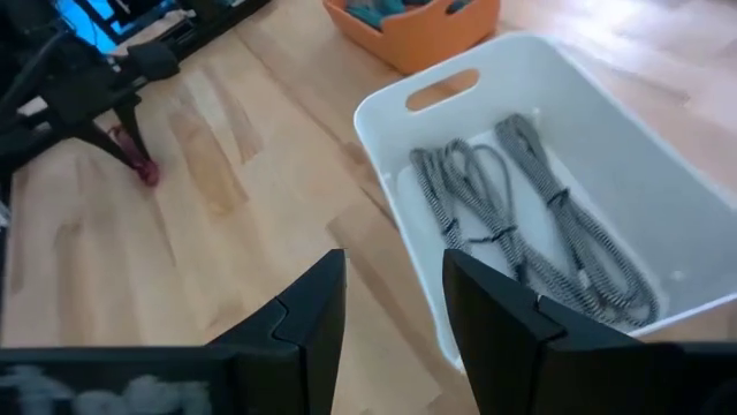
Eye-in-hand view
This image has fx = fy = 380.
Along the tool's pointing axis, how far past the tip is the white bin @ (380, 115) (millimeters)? Close to 182 millimeters.
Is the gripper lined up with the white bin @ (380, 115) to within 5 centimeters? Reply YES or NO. YES
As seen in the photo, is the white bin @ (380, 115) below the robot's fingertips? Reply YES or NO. NO.
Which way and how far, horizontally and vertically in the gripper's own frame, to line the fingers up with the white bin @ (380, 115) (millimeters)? It's 2 millimeters to the left and 21 millimeters up in the gripper's frame.
